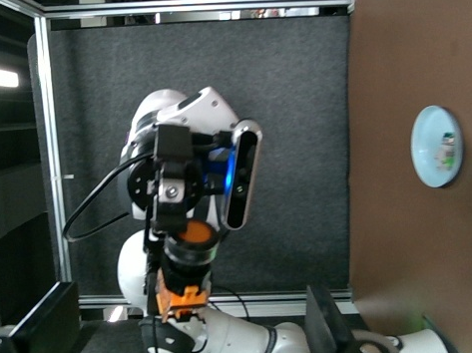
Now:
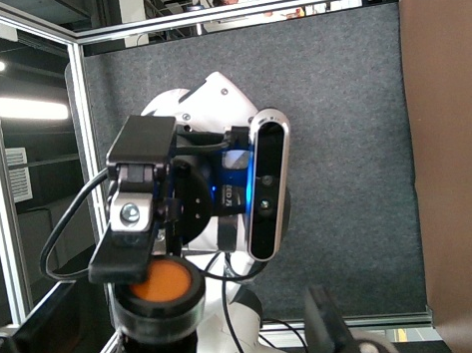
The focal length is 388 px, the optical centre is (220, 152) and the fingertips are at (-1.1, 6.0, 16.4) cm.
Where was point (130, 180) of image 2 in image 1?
[169, 171]
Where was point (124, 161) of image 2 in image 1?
[167, 158]
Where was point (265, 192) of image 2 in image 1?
[240, 180]
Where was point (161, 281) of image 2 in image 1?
[193, 231]
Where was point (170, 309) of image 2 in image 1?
[200, 247]
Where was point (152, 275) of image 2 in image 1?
[188, 228]
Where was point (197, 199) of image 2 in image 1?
[194, 183]
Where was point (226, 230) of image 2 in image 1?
[201, 207]
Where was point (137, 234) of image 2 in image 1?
[175, 205]
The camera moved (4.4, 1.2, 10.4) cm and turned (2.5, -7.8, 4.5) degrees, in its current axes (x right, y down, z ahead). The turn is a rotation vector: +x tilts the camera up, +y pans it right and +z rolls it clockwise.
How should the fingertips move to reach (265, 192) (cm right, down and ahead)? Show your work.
Same point in image 1: (240, 180)
Lens distortion: small
Without the rotation = (240, 180) rotated by (-2.5, 7.8, -4.5) degrees = (297, 194)
Shift in x = 297 − 265 = 32 px
Pixels from centre = 297 − 220 = 77 px
Depth = (focal length × move right − pixels from centre × move ahead) ÷ shift = (388 × 4.4 − 77 × 10.4) ÷ 32 = (1707.2 − 800.8) ÷ 32 = 906.4 ÷ 32 = 28.3 cm
Right of the camera = (x − centre x) × depth ÷ focal length = (265 − 220) × 28.3 ÷ 388 = 3.3 cm
Down from the camera = (y − centre y) × depth ÷ focal length = (192 − 152) × 28.3 ÷ 388 = 2.9 cm
From the fingertips = (right, down, depth) − fingertips = (3.3, 2.9, 28.3) − (-1.1, 6.0, 16.4) = (4.4, -3.1, 11.9) cm
Between the fingers? no
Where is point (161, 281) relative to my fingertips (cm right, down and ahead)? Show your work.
Same point in image 1: (193, 231)
Lens distortion: small
Without the rotation = (193, 231) rotated by (-2.5, 7.8, -4.5) degrees = (253, 249)
Shift in x = 253 − 161 = 92 px
Pixels from centre = 253 − 220 = 33 px
Depth = (focal length × move right − pixels from centre × move ahead) ÷ shift = (388 × 4.4 − 33 × 10.4) ÷ 92 = (1707.2 − 343.2) ÷ 92 = 1364 ÷ 92 = 14.8 cm
Right of the camera = (x − centre x) × depth ÷ focal length = (161 − 220) × 14.8 ÷ 388 = -2.3 cm
Down from the camera = (y − centre y) × depth ÷ focal length = (281 − 152) × 14.8 ÷ 388 = 4.9 cm
From the fingertips = (right, down, depth) − fingertips = (-2.3, 4.9, 14.8) − (-1.1, 6.0, 16.4) = (-1.2, -1.1, -1.6) cm
Between the fingers? maybe
